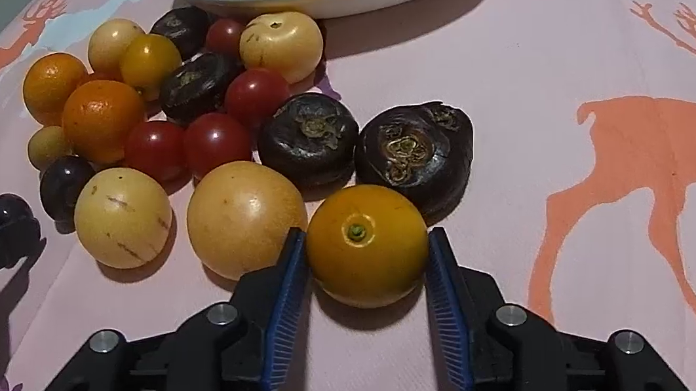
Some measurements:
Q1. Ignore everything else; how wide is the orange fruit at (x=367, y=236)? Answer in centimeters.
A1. Best guess: 3.5 centimeters.

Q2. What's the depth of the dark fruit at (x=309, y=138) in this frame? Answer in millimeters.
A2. Looks like 149 millimeters.

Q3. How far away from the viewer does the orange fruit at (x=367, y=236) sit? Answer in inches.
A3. 4.1 inches or so.

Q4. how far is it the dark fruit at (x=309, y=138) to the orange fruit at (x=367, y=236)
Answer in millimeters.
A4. Estimated: 55 millimeters.

